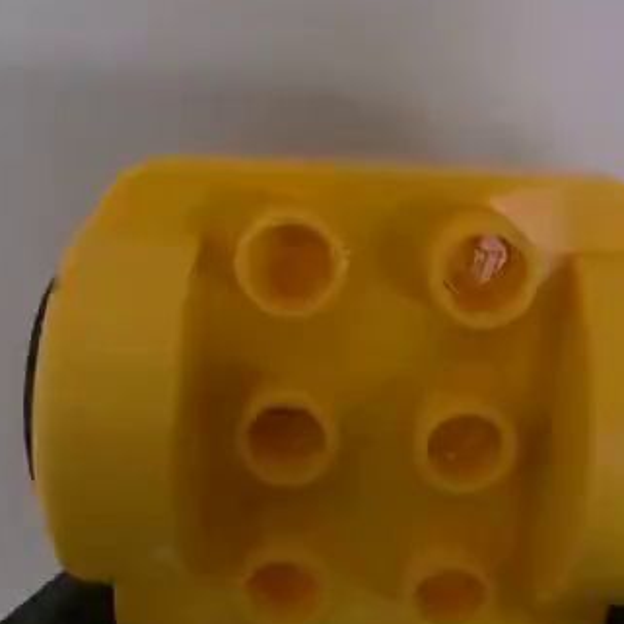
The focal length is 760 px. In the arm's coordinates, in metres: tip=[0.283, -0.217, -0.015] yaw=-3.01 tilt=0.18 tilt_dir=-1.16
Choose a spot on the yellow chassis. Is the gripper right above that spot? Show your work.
Yellow chassis: at (378, 352)
Going straight down, the gripper lands at: (355, 591)
Gap right in the picture ≈ 0.003 m
Gap up in the picture ≈ 0.038 m
Picture right, in the arm's axes = (cos(yaw), sin(yaw)) = (cos(-3.01), sin(-3.01)) = (-0.991, -0.131)
Picture up, in the arm's axes = (-sin(yaw), cos(yaw)) = (0.131, -0.991)
Move = gap right × picture right + gap up × picture up = 0.003 × (-0.991, -0.131) + 0.038 × (0.131, -0.991) = (0.002, -0.038) m
Goal = tip + move = (0.283, -0.217) + (0.002, -0.038) = (0.285, -0.255) m
Distance to move = √(0.002² + (-0.038)²) = 0.038 m
Lined up (within 0.02 m)? 0.038 ≥ 0.02, so no
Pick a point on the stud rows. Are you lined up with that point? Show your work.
Stud rows: at (286, 444)
Going straight down, the gripper lands at: (355, 591)
Gap right in the picture ≈ -0.005 m
Gap up in the picture ≈ 0.030 m
Picture right, in the arm's axes = (cos(yaw), sin(yaw)) = (cos(-3.01), sin(-3.01)) = (-0.991, -0.131)
Picture up, in the arm's axes = (-sin(yaw), cos(yaw)) = (0.131, -0.991)
Move = gap right × picture right + gap up × picture up = -0.005 × (-0.991, -0.131) + 0.030 × (0.131, -0.991) = (0.009, -0.029) m
Goal = tip + move = (0.283, -0.217) + (0.009, -0.029) = (0.292, -0.246) m
Distance to move = √(0.009² + (-0.029)²) = 0.030 m
Lined up (within 0.02 m)? 0.030 ≥ 0.02, so no
